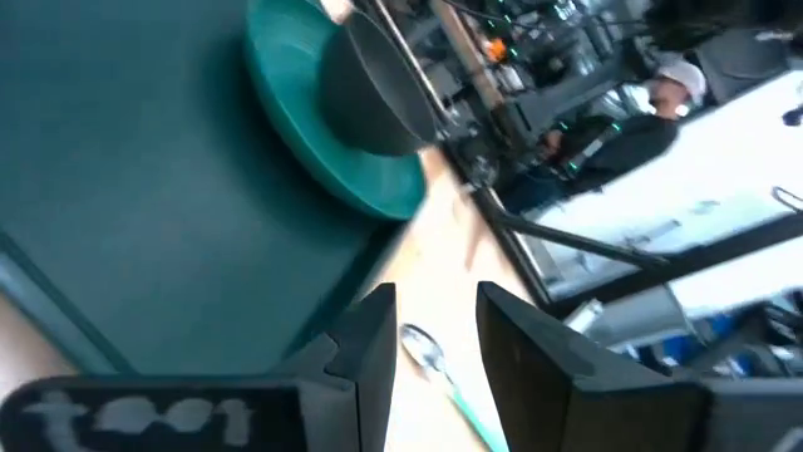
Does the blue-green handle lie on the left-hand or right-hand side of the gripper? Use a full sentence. Relative to my fingers, the blue-green handle is on my right.
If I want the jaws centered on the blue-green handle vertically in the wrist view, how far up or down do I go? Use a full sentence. In the gripper frame, the vertical correction needed to align with the blue-green handle is 26.9cm down.
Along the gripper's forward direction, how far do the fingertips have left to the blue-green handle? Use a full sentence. To be level with the blue-green handle, the gripper must still advance 22.5cm.
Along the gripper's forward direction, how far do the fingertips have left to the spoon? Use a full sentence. Along the gripper's pointing direction, the spoon lies ahead of the fingertips by 23.2cm.
